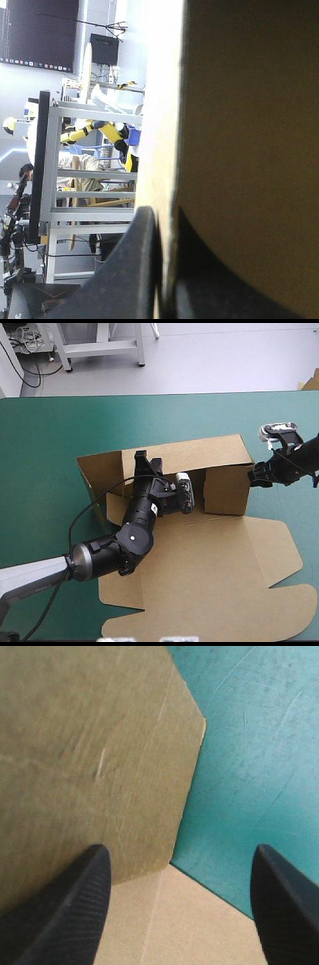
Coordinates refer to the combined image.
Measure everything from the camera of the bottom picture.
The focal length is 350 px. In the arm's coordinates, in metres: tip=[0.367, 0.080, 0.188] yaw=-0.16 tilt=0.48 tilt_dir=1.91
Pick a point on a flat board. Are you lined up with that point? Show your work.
Flat board: pixel (182, 930)
Spot straight below the gripper: (216, 835)
Offset right in the image ≈ -0.021 m
Offset up in the image ≈ -0.063 m
Image right, in the arm's axes = (cos(yaw), sin(yaw)) = (cos(-0.16), sin(-0.16)) = (0.987, -0.159)
Image up, in the arm's axes = (-sin(yaw), cos(yaw)) = (0.159, 0.987)
Move = offset right * image right + offset up * image up = -0.021 * (0.987, -0.159) + (-0.063) * (0.159, 0.987) = (-0.031, -0.059) m
Goal = tip + move = (0.367, 0.080) + (-0.031, -0.059) = (0.336, 0.021) m
Length of the move = sqrt((-0.031)^2 + (-0.059)^2) = 0.067 m
Lined up (within 0.02 m)? 0.067 >= 0.02, so no
